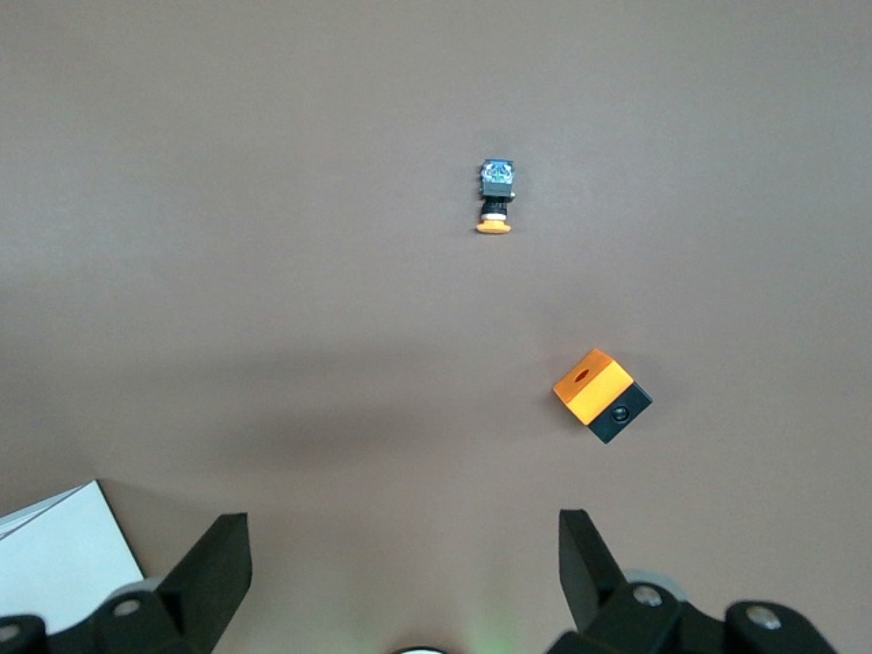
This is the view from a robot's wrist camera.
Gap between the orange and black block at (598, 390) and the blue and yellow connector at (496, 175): 170 mm
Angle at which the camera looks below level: 82 degrees
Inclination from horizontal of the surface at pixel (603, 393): 3 degrees
